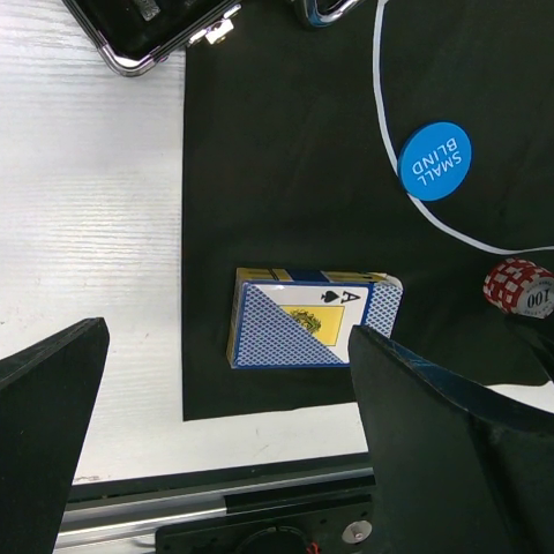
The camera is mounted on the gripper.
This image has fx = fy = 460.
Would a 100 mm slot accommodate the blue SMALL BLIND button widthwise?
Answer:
Yes
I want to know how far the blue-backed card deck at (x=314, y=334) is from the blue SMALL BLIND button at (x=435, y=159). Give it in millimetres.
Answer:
Approx. 138 mm
